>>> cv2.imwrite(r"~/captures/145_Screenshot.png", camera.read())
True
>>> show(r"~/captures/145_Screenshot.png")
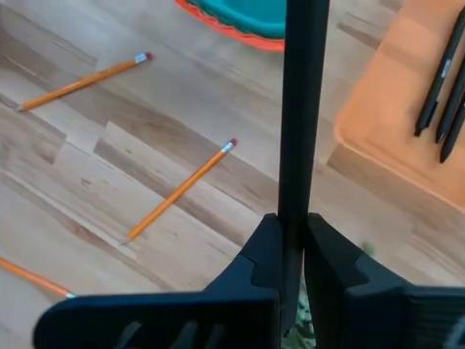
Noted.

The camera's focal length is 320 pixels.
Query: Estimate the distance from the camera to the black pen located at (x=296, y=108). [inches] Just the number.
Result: 3
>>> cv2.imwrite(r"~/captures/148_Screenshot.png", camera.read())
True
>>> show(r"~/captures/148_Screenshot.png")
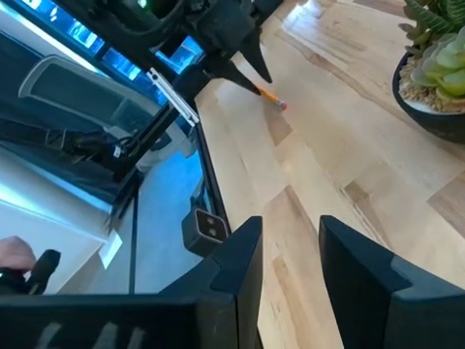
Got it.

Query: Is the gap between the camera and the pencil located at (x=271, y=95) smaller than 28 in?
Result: Yes
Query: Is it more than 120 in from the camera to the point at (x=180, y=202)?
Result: No
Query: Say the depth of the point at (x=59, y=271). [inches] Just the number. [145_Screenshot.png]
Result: 17
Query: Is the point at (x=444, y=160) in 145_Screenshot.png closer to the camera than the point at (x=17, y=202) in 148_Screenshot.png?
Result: Yes
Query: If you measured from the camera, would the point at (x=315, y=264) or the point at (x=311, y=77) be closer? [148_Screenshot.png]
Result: point at (x=315, y=264)
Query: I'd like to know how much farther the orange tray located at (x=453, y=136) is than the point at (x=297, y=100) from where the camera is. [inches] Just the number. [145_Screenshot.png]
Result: 9
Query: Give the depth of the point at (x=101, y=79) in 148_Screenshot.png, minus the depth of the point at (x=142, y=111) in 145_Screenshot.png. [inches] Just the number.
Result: 44
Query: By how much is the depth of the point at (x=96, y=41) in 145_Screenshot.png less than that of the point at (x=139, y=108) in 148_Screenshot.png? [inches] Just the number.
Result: 50
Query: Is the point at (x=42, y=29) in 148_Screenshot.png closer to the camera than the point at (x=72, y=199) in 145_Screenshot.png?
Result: No
